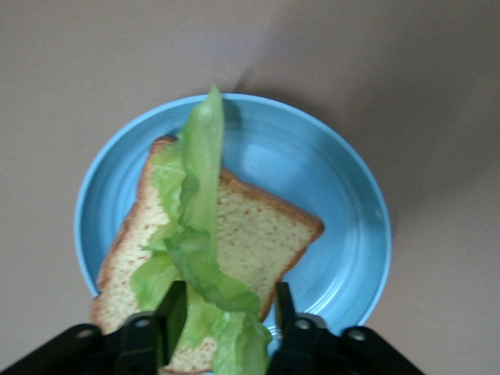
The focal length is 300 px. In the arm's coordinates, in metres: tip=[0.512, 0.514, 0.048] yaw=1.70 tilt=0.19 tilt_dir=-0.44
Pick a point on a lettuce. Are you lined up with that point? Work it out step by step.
Lettuce: pixel (223, 305)
Where the gripper would land: (231, 298)
Error right in the image ≈ 0.000 m
Error up in the image ≈ 0.012 m (as if seen from straight overhead; perspective puts the point's pixel below the landing spot)
Image right, in the arm's axes = (cos(yaw), sin(yaw)) = (cos(1.70), sin(1.70)) = (-0.129, 0.992)
Image up, in the arm's axes = (-sin(yaw), cos(yaw)) = (-0.992, -0.129)
Move = error right · image right + error up · image up = 0.000 · (-0.129, 0.992) + 0.012 · (-0.992, -0.129) = (-0.012, -0.002) m
Goal = tip + move = (0.512, 0.514) + (-0.012, -0.002) = (0.500, 0.512) m
Distance to move = √((-0.012)² + (-0.002)²) = 0.012 m
Lined up (within 0.02 m)? 0.012 < 0.02, so yes
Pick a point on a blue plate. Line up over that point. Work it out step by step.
Blue plate: pixel (280, 150)
Where the gripper would land: (231, 298)
Error right in the image ≈ 0.024 m
Error up in the image ≈ 0.075 m
Image right, in the arm's axes = (cos(yaw), sin(yaw)) = (cos(1.70), sin(1.70)) = (-0.129, 0.992)
Image up, in the arm's axes = (-sin(yaw), cos(yaw)) = (-0.992, -0.129)
Move = error right · image right + error up · image up = 0.024 · (-0.129, 0.992) + 0.075 · (-0.992, -0.129) = (-0.077, 0.014) m
Goal = tip + move = (0.512, 0.514) + (-0.077, 0.014) = (0.435, 0.528) m
Distance to move = √((-0.077)² + 0.014²) = 0.078 m
Lined up before the move (within 0.02 m)? 0.078 ≥ 0.02, so no
